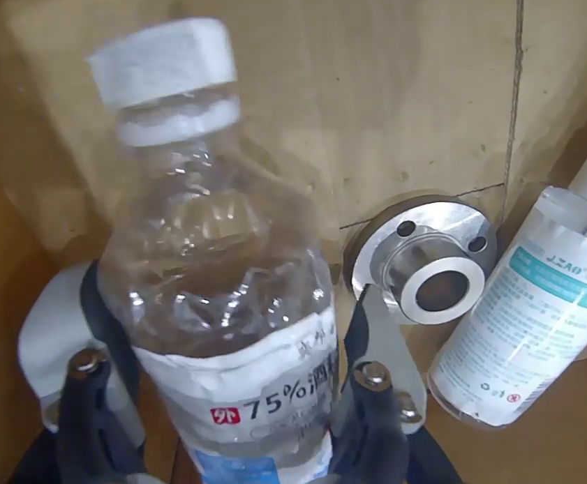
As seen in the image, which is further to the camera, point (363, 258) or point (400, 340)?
point (363, 258)

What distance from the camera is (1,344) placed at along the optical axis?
3.50 inches

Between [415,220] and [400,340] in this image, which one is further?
[415,220]

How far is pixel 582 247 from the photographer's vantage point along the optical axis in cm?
11.3

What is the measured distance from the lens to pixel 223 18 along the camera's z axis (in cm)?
9.9

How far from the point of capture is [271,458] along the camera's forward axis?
3.63 inches

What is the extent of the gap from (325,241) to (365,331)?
41 millimetres

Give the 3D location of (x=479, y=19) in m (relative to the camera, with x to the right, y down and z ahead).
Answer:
(0.053, -0.064, 0.109)

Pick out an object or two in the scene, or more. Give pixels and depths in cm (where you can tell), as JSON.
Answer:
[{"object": "clear plastic bottle", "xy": [213, 249]}, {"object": "small spray bottle", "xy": [556, 291], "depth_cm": 11.9}, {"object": "metal flange", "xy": [428, 263], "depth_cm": 12.3}]

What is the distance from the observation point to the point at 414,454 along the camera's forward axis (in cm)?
7.6

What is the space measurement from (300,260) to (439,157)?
2.81 inches

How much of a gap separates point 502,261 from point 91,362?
0.144m

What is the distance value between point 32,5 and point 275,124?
3.12 inches

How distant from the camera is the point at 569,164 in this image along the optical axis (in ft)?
0.435

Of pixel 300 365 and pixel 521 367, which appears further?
pixel 521 367

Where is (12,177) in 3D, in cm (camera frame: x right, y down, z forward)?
(-10.2, -2.5, 10.8)

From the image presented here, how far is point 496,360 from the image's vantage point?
13.5 centimetres

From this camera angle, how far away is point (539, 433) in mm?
155
